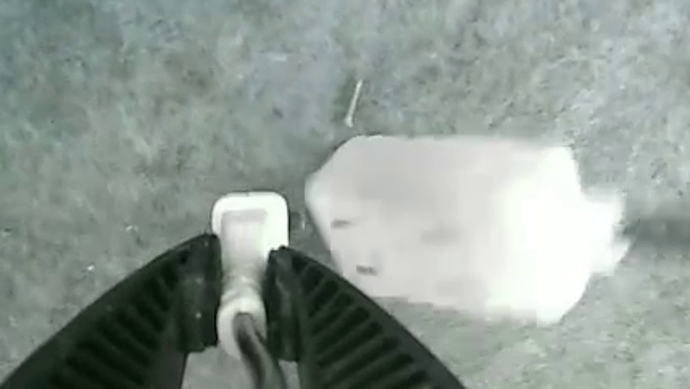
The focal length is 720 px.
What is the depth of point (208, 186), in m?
0.157
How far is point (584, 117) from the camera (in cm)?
16.3
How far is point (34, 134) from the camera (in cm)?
14.8
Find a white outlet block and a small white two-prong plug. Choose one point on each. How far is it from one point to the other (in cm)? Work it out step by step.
White outlet block: pixel (455, 225), depth ≈ 16.9 cm
Small white two-prong plug: pixel (245, 225), depth ≈ 15.5 cm
Difference in the image plane ≈ 4.8 cm
Depth difference = 16.9 − 15.5 = 1.4 cm
Straight-line distance = √(difference in the image plane² + depth difference²) = √(4.8² + 1.4²) = 5.0 cm
